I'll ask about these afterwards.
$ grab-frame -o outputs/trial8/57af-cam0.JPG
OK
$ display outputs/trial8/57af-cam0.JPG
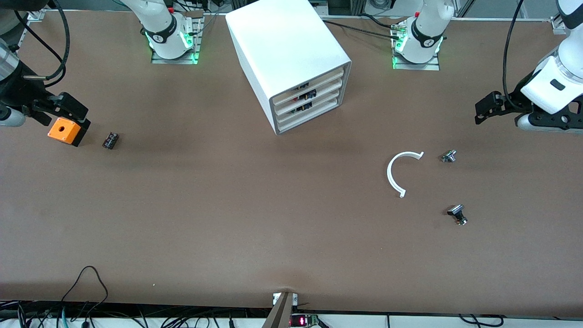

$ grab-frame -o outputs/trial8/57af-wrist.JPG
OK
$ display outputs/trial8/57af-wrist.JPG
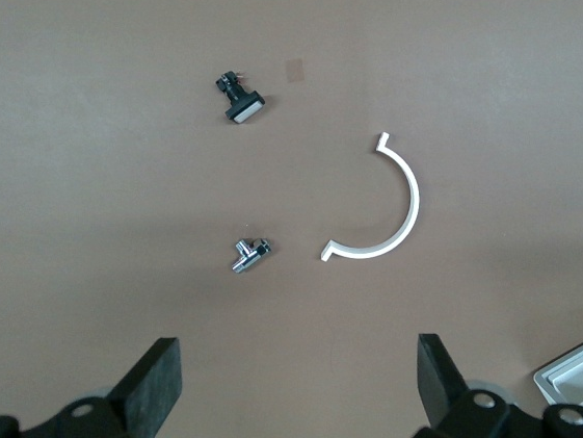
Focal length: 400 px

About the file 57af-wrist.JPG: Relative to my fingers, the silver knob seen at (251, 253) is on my left.
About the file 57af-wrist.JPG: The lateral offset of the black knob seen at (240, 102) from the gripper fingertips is 0.104 m left.
